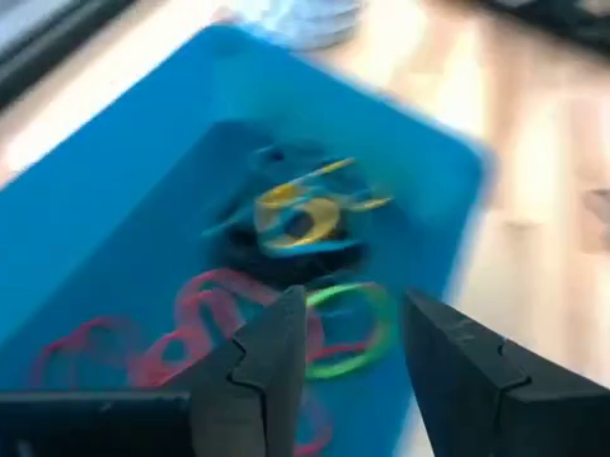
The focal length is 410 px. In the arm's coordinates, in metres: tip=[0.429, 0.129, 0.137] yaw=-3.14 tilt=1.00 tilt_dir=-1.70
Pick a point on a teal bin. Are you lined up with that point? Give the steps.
Teal bin: at (80, 248)
Going straight down, the gripper lands at: (288, 412)
Offset right in the image ≈ -0.119 m
Offset up in the image ≈ 0.075 m
Image right, in the arm's axes = (cos(yaw), sin(yaw)) = (cos(-3.14), sin(-3.14)) = (-1.000, -0.002)
Image up, in the arm's axes = (-sin(yaw), cos(yaw)) = (0.002, -1.000)
Move = offset right × image right + offset up × image up = -0.119 × (-1.000, -0.002) + 0.075 × (0.002, -1.000) = (0.119, -0.075) m
Goal = tip + move = (0.429, 0.129) + (0.119, -0.075) = (0.548, 0.054) m
Distance to move = √(0.119² + (-0.075)²) = 0.141 m
Lined up (within 0.02 m)? 0.141 ≥ 0.02, so no
